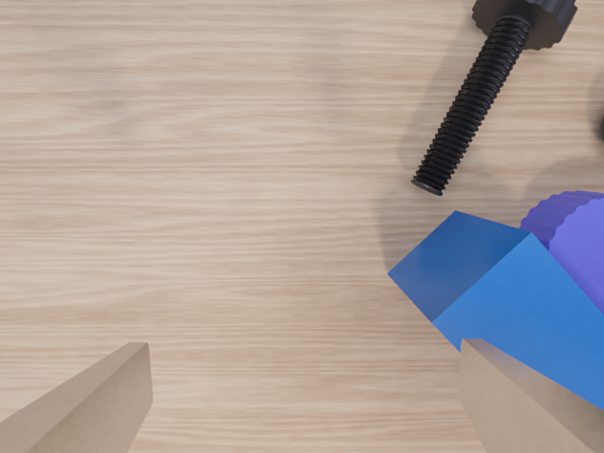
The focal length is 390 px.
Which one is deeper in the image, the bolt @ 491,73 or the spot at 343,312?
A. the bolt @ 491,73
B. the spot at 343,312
B
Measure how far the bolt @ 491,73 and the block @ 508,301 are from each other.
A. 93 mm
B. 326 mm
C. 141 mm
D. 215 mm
A
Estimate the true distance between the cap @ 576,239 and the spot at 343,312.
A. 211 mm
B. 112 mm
B
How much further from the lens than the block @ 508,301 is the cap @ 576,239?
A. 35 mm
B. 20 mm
A
